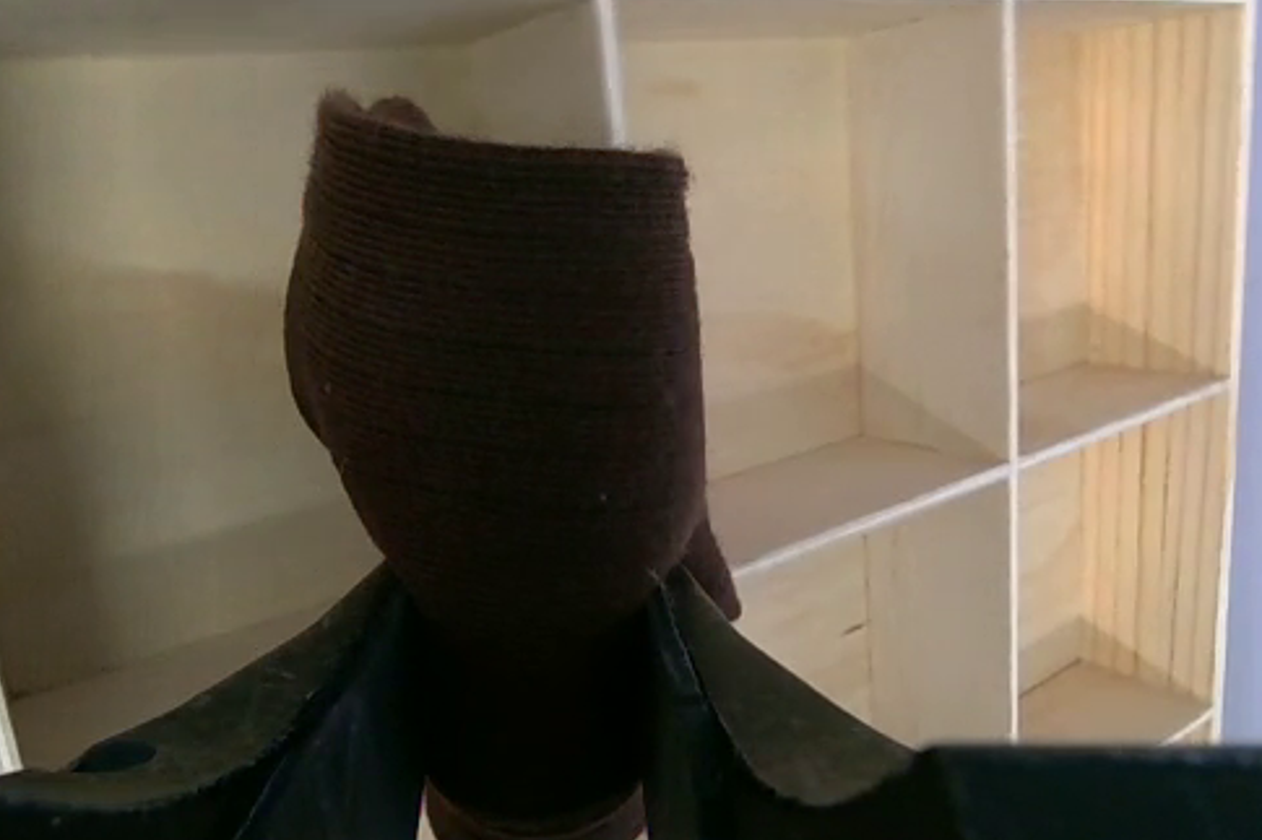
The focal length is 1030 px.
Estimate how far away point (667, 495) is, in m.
0.114
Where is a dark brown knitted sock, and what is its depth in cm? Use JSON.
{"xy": [493, 313], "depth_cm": 10.1}
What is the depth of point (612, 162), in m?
0.099
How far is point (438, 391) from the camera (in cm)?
10.4
